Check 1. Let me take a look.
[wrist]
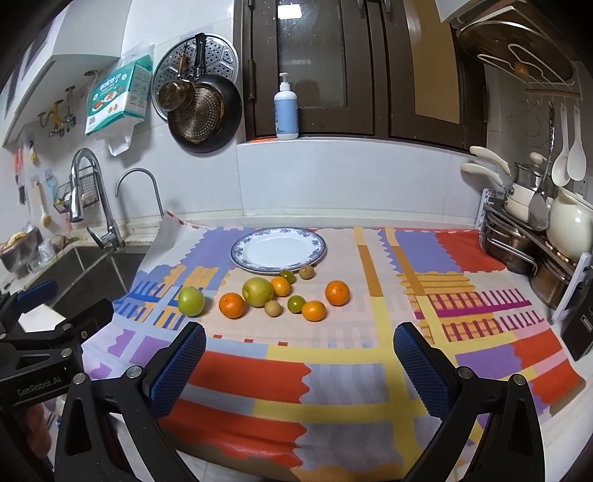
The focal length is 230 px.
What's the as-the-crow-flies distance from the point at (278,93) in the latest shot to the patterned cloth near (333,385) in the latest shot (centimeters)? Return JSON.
{"value_cm": 61.9}
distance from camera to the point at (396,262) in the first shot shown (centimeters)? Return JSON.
{"value_cm": 47.3}
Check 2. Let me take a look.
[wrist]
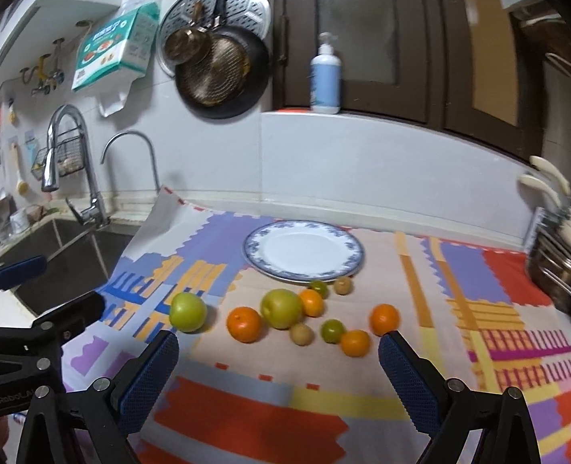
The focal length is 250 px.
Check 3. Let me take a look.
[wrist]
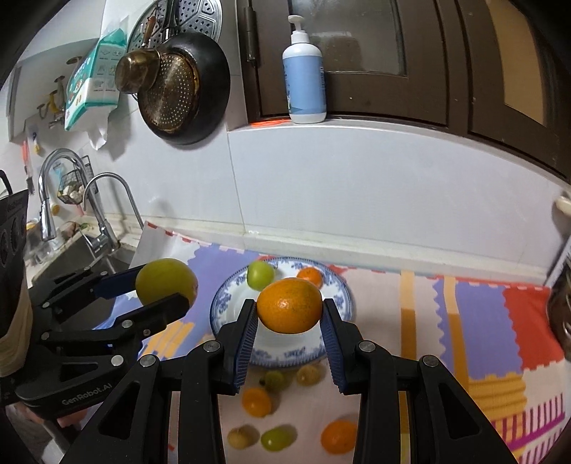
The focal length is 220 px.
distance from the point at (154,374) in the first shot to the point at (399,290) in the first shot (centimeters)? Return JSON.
{"value_cm": 40.6}
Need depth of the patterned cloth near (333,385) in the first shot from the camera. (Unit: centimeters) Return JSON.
{"value_cm": 24.2}
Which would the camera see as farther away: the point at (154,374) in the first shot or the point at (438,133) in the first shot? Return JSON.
{"value": "point at (438,133) in the first shot"}
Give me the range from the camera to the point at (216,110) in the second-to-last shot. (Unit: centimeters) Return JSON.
{"value_cm": 47.3}
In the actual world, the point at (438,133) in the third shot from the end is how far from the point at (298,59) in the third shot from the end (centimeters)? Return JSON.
{"value_cm": 45.8}
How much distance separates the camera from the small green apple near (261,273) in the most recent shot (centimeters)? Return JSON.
{"value_cm": 34.5}
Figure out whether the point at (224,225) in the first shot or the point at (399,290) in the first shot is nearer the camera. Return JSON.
{"value": "point at (399,290) in the first shot"}
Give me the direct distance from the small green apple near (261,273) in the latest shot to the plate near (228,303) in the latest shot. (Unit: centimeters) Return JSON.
{"value_cm": 7.3}
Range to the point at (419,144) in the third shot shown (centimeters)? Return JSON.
{"value_cm": 24.3}
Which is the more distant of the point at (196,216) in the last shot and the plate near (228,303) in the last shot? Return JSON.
{"value": "point at (196,216) in the last shot"}
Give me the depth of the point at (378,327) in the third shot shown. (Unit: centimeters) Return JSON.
{"value_cm": 28.5}
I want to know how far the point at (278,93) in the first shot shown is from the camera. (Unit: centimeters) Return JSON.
{"value_cm": 47.3}
